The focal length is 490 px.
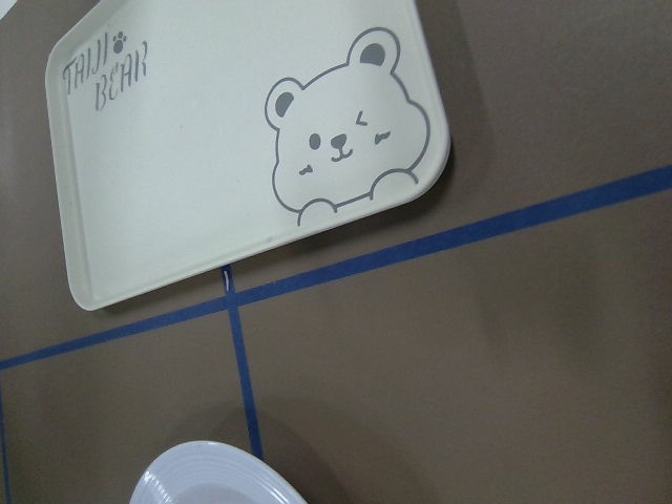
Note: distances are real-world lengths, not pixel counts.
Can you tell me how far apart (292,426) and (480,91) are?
0.746 ft

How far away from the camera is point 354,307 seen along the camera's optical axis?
0.931 ft

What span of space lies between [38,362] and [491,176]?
1.715 feet

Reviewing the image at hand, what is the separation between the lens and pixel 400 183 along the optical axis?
0.867ft

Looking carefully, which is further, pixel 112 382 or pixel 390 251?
pixel 112 382

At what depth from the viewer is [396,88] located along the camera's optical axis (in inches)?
10.60

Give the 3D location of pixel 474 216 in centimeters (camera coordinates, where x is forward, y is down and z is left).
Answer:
(24.2, -1.7, -6.8)

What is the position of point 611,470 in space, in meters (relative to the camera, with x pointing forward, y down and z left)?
(0.205, 0.093, -0.116)

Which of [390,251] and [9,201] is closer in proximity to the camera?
[390,251]

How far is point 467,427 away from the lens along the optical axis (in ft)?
0.794

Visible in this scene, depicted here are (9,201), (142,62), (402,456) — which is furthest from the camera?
(9,201)

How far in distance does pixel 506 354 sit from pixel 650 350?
59mm

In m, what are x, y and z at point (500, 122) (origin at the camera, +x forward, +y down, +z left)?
(0.236, -0.062, -0.079)

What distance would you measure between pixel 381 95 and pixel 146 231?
238 millimetres

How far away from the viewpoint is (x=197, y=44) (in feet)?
1.220

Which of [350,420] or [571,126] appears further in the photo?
[350,420]

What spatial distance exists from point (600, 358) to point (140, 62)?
16.07 inches

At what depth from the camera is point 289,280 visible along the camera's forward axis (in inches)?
12.37

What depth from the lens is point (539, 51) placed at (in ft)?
0.741

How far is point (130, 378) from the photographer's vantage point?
1.384 feet

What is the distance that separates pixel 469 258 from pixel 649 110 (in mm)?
98

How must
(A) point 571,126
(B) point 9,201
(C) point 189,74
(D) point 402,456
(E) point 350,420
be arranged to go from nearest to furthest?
(A) point 571,126 < (D) point 402,456 < (E) point 350,420 < (C) point 189,74 < (B) point 9,201

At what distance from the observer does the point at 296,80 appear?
312mm
